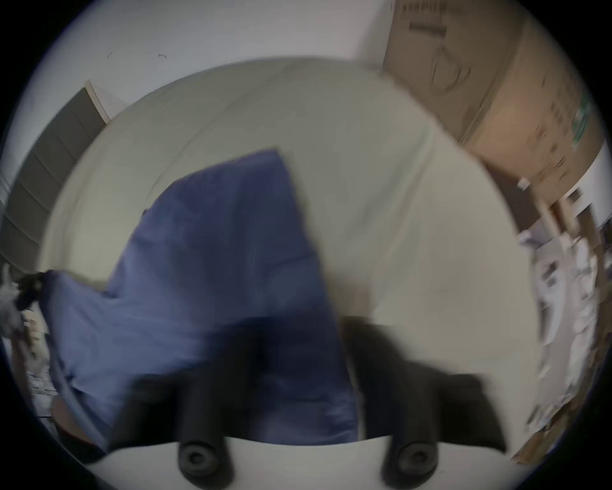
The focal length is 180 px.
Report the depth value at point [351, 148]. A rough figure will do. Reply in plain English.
Looks like 15 cm.

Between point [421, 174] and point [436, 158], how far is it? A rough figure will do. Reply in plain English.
Roughly 5 cm in a straight line.

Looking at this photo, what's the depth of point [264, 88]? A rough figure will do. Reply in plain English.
About 20 cm from the camera.

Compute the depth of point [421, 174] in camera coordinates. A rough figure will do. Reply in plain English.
Roughly 14 cm.

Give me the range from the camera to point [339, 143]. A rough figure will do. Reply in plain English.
That's 15 cm.

